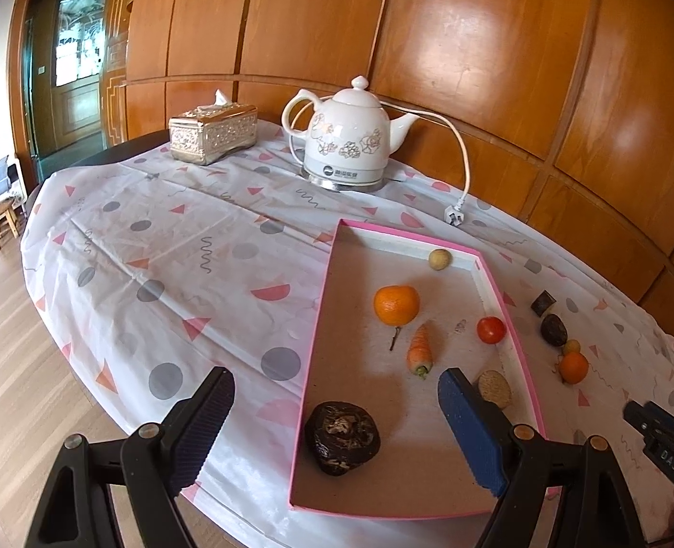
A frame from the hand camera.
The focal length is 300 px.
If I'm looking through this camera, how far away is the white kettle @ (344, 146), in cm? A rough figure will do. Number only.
43
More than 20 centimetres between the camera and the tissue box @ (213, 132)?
Yes
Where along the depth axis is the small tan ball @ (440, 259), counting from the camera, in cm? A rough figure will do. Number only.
34
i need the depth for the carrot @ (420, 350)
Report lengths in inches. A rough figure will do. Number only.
9
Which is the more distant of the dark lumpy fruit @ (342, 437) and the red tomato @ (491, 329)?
red tomato
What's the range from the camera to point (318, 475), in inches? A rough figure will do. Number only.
6
